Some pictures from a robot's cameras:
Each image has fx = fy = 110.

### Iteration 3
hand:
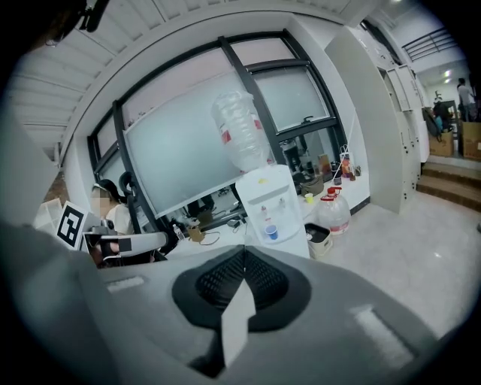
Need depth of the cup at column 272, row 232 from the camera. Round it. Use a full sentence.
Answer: The camera is separated from the cup at column 272, row 232 by 25 inches.
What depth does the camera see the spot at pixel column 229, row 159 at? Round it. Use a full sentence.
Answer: The spot at pixel column 229, row 159 sits 47 inches from the camera.
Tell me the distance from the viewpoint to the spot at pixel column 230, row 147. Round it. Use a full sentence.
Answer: The spot at pixel column 230, row 147 sits 25 inches from the camera.

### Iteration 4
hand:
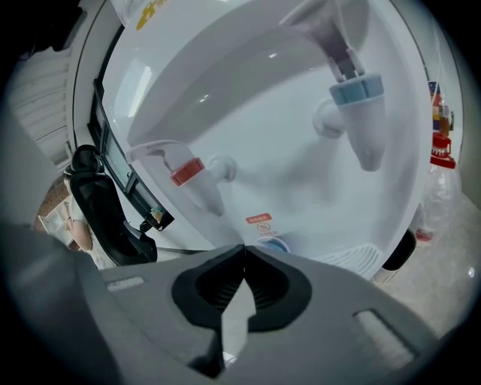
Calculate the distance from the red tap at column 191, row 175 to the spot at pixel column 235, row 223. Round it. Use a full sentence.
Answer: The straight-line distance between the red tap at column 191, row 175 and the spot at pixel column 235, row 223 is 4 inches.
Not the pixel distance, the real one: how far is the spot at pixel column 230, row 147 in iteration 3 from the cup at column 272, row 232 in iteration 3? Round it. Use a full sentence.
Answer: The distance of the spot at pixel column 230, row 147 in iteration 3 from the cup at column 272, row 232 in iteration 3 is about 21 inches.
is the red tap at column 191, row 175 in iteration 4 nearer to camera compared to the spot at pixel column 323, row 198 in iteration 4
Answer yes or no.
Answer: yes
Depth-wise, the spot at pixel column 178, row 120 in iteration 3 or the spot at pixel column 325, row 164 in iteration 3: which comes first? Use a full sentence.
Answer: Comparing the spot at pixel column 178, row 120 in iteration 3 and the spot at pixel column 325, row 164 in iteration 3, the smaller distance from the camera belongs to the spot at pixel column 178, row 120 in iteration 3.
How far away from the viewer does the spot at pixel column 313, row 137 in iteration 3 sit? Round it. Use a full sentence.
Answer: Judging by eye, the spot at pixel column 313, row 137 in iteration 3 is 49 inches from the camera.
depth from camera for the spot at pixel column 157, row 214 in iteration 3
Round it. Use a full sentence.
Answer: The camera is separated from the spot at pixel column 157, row 214 in iteration 3 by 51 inches.
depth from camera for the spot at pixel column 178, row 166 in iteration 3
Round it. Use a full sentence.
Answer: Along the camera's viewing axis, the spot at pixel column 178, row 166 in iteration 3 is 47 inches out.
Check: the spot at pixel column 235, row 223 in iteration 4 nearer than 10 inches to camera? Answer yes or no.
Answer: yes
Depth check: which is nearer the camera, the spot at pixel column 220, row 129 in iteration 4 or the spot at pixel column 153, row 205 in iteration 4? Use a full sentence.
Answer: Depth-wise, of the spot at pixel column 220, row 129 in iteration 4 and the spot at pixel column 153, row 205 in iteration 4, the nearer is the spot at pixel column 220, row 129 in iteration 4.
